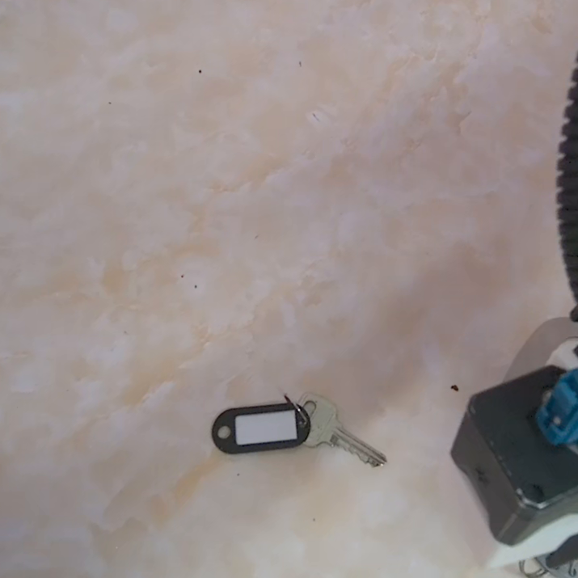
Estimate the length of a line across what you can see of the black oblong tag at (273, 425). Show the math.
True size ≈ 4.9 cm
Endpoints: (211, 433), (309, 422)
Apparent size = √((309 − 211)² + (433 − 422)²) = 99 px
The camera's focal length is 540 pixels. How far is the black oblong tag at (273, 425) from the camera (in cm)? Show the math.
Distance from the camera = focal length × true size ÷ apparent size = 540 × 4.9 ÷ 99 = 26.7 cm
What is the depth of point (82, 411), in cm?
26.5
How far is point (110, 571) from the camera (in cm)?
24.0
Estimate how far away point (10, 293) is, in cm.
28.4
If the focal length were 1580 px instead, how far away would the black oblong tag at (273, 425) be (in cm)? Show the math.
Distance from the camera = focal length × true size ÷ apparent size = 1580 × 4.9 ÷ 99 = 78.2 cm
